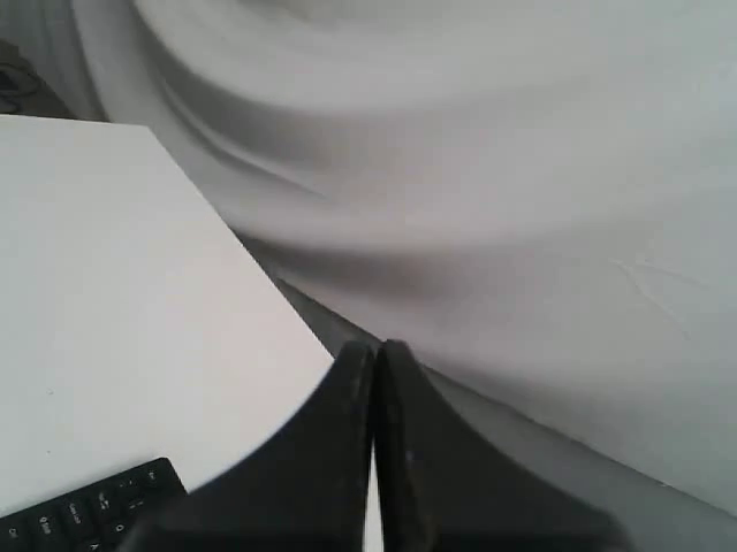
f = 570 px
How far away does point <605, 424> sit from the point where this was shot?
Estimated at 68cm.
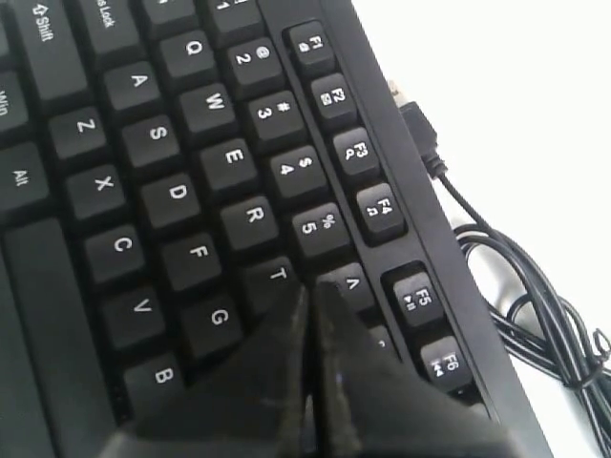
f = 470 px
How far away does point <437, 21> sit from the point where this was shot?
Estimated at 19cm.
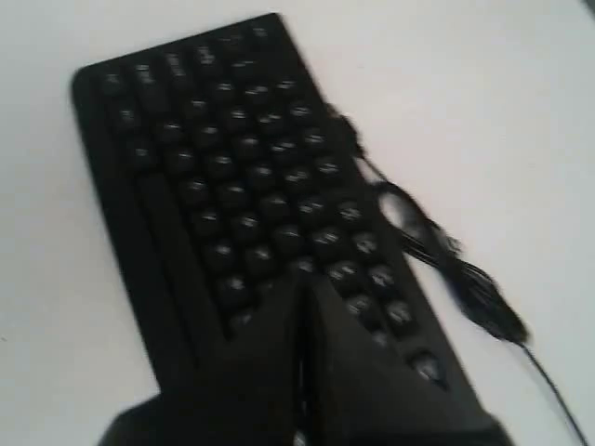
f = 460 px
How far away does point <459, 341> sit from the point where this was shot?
Estimated at 26cm.
